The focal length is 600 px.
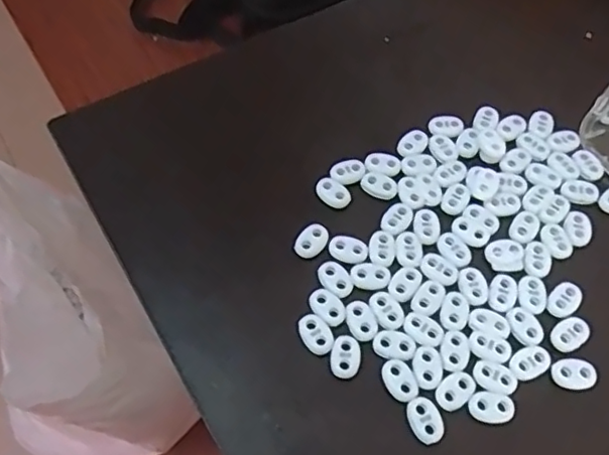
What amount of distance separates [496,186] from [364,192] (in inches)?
3.17

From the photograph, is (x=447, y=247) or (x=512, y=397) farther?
(x=447, y=247)

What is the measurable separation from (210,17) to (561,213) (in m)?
0.558

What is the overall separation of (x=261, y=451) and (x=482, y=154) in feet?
0.738

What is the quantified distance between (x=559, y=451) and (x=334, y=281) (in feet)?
0.464

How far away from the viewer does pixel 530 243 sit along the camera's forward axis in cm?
35.4

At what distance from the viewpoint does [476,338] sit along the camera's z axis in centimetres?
32.4

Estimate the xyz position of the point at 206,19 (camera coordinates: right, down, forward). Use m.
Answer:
(-0.126, -0.267, 0.772)

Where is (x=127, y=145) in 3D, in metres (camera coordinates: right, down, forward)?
(-0.108, -0.050, 0.368)

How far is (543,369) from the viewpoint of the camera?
0.316 meters

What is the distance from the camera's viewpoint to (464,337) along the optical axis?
1.062ft

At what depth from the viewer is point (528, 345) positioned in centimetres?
32.1

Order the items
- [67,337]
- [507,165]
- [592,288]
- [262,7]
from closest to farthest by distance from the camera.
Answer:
[592,288] < [507,165] < [67,337] < [262,7]

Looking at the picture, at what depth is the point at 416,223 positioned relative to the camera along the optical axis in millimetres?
358

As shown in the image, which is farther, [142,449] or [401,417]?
[142,449]

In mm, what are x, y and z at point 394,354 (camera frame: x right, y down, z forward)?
(48, 67, 318)

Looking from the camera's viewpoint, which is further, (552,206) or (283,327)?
(552,206)

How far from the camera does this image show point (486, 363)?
0.317 metres

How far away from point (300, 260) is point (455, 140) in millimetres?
133

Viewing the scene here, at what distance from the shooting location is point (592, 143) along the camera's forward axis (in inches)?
15.41

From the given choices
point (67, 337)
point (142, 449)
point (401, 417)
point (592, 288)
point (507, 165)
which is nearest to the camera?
point (401, 417)

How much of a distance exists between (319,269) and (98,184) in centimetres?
14.0

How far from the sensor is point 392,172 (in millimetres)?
378
